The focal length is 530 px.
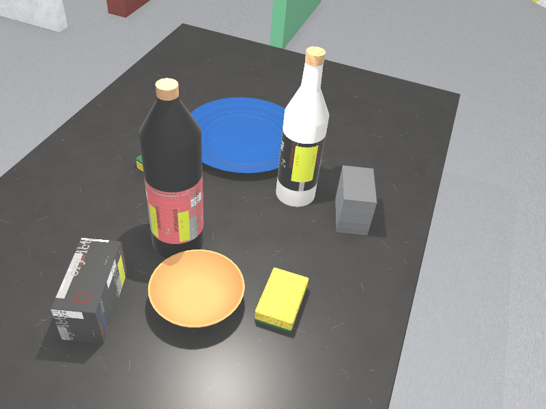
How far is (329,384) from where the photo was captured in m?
0.749

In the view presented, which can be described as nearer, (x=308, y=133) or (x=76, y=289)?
(x=76, y=289)

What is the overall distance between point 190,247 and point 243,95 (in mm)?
509

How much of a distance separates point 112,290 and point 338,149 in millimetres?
572

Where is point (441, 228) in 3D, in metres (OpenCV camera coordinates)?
(0.694, 0.097, 2.179)

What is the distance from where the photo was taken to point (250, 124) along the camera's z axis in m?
1.172

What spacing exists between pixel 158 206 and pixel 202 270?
13.3 centimetres

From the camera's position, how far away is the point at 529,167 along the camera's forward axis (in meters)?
2.515

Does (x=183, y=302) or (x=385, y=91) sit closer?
(x=183, y=302)

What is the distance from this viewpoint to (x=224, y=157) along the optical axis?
1.083m

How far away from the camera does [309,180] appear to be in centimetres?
96.2

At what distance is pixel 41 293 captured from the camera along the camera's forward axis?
0.822 m

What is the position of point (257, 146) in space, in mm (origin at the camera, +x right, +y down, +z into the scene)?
(-32, -123, 1118)

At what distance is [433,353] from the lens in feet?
5.759

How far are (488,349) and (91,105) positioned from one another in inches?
57.52

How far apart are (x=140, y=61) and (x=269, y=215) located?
0.616 metres

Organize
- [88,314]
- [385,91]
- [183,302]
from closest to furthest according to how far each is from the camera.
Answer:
1. [88,314]
2. [183,302]
3. [385,91]

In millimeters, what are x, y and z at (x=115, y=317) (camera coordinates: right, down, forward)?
(-238, 171, 801)

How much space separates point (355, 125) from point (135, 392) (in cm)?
75.4

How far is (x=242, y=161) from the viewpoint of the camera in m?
1.079

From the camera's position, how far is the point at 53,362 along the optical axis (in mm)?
742

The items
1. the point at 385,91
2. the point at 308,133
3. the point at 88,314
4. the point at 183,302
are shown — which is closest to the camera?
the point at 88,314

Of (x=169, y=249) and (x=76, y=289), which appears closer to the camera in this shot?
(x=76, y=289)
